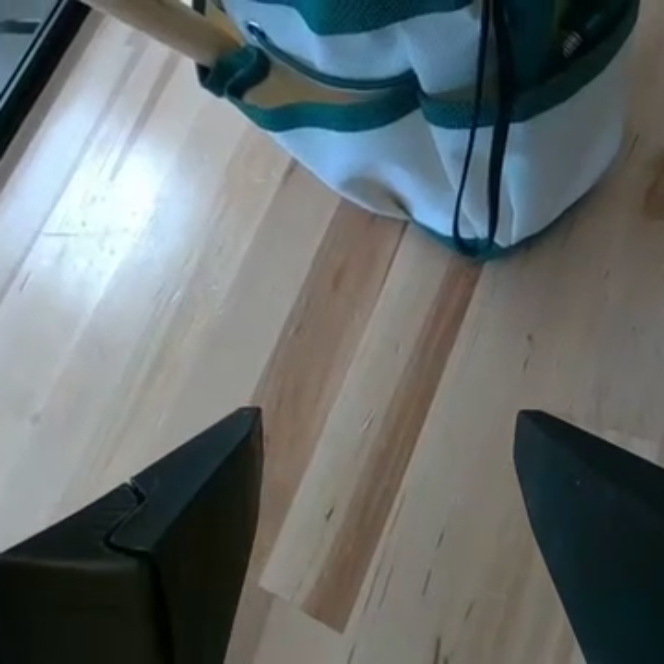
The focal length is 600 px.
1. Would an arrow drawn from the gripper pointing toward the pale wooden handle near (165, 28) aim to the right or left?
left
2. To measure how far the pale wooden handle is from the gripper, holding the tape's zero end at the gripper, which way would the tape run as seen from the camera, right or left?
left
